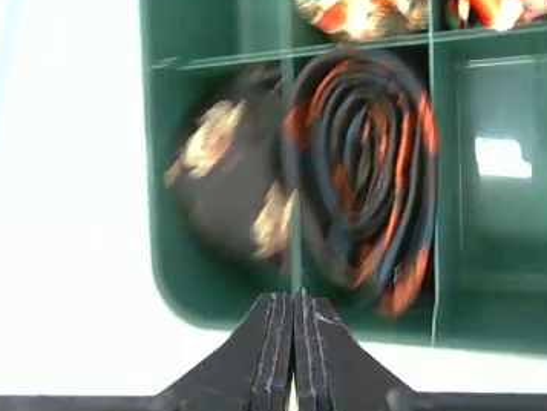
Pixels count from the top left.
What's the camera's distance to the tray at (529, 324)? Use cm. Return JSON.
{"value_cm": 23}
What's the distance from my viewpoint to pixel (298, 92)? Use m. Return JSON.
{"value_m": 0.24}
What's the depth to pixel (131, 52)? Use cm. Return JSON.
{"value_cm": 36}
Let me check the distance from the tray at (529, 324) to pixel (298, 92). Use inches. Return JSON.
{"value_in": 5}
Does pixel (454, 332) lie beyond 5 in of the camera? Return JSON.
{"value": true}
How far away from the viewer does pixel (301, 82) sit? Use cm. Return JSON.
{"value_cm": 24}
